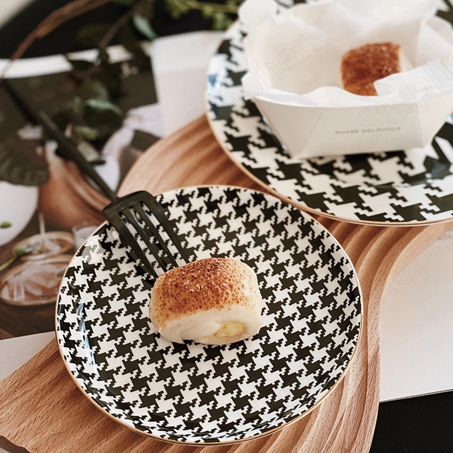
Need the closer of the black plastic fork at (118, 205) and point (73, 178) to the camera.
black plastic fork at (118, 205)

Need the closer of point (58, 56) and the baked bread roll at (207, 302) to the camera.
baked bread roll at (207, 302)

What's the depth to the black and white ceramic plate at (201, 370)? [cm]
40.8

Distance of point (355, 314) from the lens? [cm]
41.3

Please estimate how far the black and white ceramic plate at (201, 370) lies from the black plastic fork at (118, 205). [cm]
10.8

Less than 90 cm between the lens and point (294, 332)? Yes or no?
Yes.

